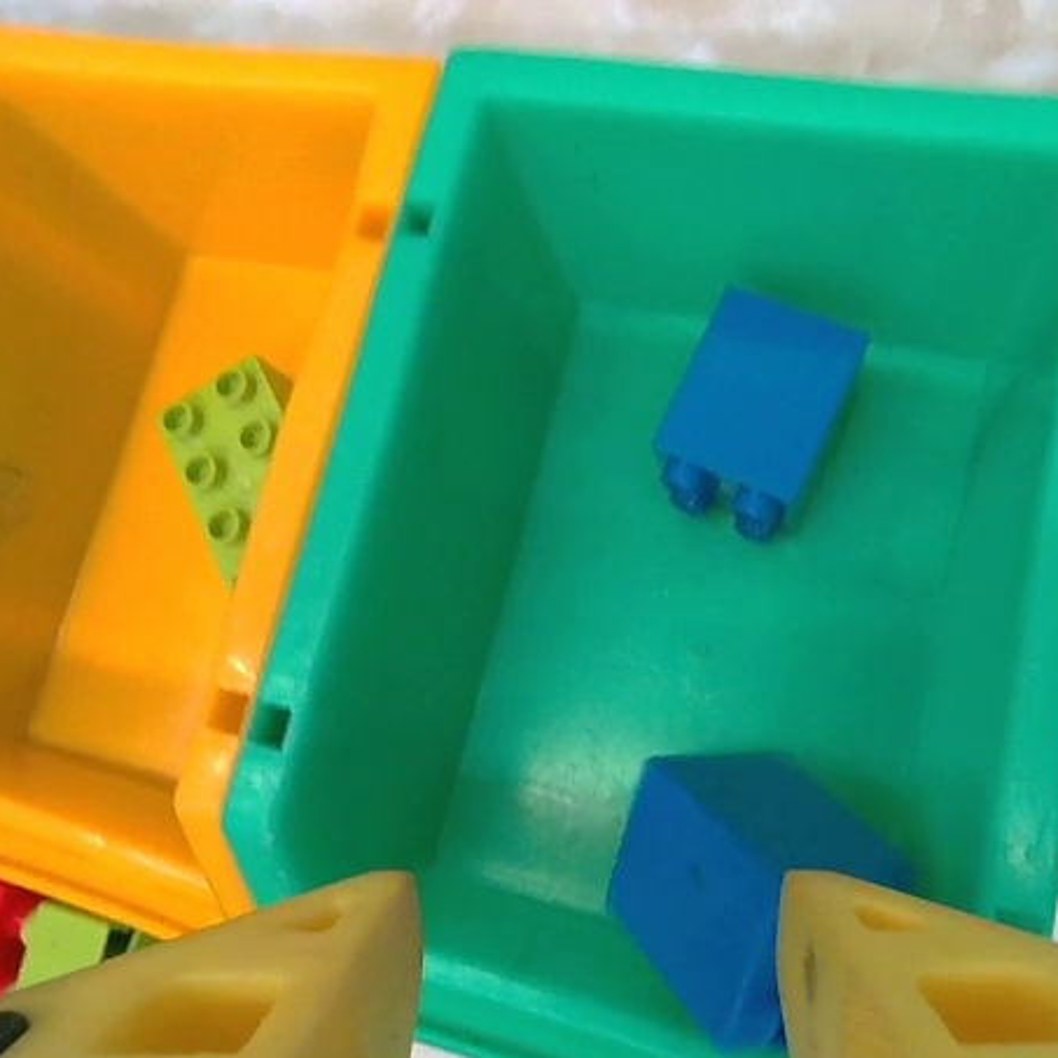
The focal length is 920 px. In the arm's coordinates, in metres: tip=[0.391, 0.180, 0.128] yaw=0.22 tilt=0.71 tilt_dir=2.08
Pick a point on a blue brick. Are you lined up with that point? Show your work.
Blue brick: at (720, 827)
Going straight down, the gripper lands at: (683, 867)
Error right in the picture: about 0.006 m
Error up in the picture: about 0.006 m
Picture right, in the arm's axes = (cos(yaw), sin(yaw)) = (cos(0.22), sin(0.22)) = (0.976, 0.218)
Picture up, in the arm's axes = (-sin(yaw), cos(yaw)) = (-0.218, 0.976)
Move = error right * picture right + error up * picture up = 0.006 * (0.976, 0.218) + 0.006 * (-0.218, 0.976) = (0.005, 0.007) m
New position = tip + move = (0.391, 0.180) + (0.005, 0.007) = (0.396, 0.187) m
Distance to move = sqrt(0.005^2 + 0.007^2) = 0.009 m
Lined up (within 0.02 m)? 0.009 < 0.02, so yes
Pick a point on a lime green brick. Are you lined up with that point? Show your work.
Lime green brick: at (223, 430)
Going straight down, the gripper lands at: (683, 867)
Error right in the picture: about -0.115 m
Error up in the picture: about 0.099 m
Picture right, in the arm's axes = (cos(yaw), sin(yaw)) = (cos(0.22), sin(0.22)) = (0.976, 0.218)
Picture up, in the arm's axes = (-sin(yaw), cos(yaw)) = (-0.218, 0.976)
Move = error right * picture right + error up * picture up = -0.115 * (0.976, 0.218) + 0.099 * (-0.218, 0.976) = (-0.134, 0.072) m
New position = tip + move = (0.391, 0.180) + (-0.134, 0.072) = (0.257, 0.252) m
Distance to move = sqrt((-0.134)^2 + 0.072^2) = 0.152 m
Lined up (within 0.02 m)? 0.152 >= 0.02, so no
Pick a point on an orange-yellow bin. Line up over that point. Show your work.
Orange-yellow bin: at (103, 220)
Going straight down, the gripper lands at: (683, 867)
Error right in the picture: about -0.145 m
Error up in the picture: about 0.153 m
Picture right, in the arm's axes = (cos(yaw), sin(yaw)) = (cos(0.22), sin(0.22)) = (0.976, 0.218)
Picture up, in the arm's axes = (-sin(yaw), cos(yaw)) = (-0.218, 0.976)
Move = error right * picture right + error up * picture up = -0.145 * (0.976, 0.218) + 0.153 * (-0.218, 0.976) = (-0.175, 0.118) m
New position = tip + move = (0.391, 0.180) + (-0.175, 0.118) = (0.216, 0.298) m
Distance to move = sqrt((-0.175)^2 + 0.118^2) = 0.211 m
Lined up already (within 0.02 m)? 0.211 >= 0.02, so no
